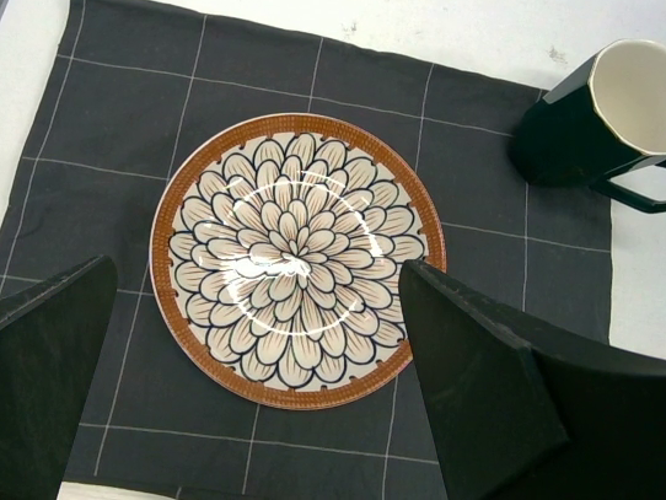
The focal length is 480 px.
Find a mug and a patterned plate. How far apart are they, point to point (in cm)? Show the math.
Mug: at (603, 125), depth ~ 29.5 cm
Patterned plate: at (289, 222), depth ~ 36.0 cm
Gap across the image ~ 20.4 cm
Depth gap = 36.0 - 29.5 = 6.5 cm
Distance = sqrt(gap across the image**2 + depth gap**2) = sqrt(20.4**2 + 6.5**2) = 21.4 cm
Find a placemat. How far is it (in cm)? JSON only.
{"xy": [150, 76], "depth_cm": 38.4}
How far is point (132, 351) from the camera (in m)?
0.329
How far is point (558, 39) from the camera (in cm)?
44.0
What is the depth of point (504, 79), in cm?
42.3
